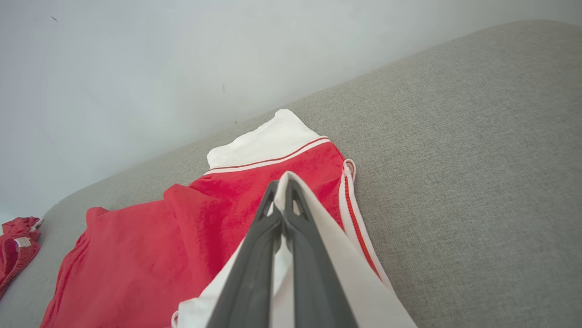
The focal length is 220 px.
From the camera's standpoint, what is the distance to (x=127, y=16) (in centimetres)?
36.8

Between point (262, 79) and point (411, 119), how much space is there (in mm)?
340

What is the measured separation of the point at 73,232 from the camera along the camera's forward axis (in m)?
0.360

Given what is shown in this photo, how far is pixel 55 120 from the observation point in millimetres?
512

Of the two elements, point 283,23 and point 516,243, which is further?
point 283,23

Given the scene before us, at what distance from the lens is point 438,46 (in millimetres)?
294

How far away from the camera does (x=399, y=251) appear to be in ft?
0.513

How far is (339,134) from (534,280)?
188 millimetres

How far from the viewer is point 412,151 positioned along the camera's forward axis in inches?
7.80

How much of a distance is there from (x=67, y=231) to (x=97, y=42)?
34.8 cm

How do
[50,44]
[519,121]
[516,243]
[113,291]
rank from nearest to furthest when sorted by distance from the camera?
[516,243], [519,121], [113,291], [50,44]

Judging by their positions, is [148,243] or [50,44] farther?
[50,44]

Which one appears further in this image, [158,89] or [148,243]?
[158,89]

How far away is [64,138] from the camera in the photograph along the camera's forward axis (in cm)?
55.5

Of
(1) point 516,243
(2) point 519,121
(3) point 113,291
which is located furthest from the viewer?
(3) point 113,291

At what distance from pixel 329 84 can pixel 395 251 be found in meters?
0.413

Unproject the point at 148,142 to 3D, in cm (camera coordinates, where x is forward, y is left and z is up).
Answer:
(58.0, 37.4, 10.0)

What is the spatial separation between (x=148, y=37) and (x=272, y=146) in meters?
0.345

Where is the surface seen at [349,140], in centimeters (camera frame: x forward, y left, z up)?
(23.5, -6.1, 4.3)

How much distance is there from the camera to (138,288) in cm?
21.1

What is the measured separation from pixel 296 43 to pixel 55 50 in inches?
18.20

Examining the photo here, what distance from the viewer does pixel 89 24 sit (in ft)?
1.225

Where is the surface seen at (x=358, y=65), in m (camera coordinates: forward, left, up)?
(0.453, -0.137, 0.236)
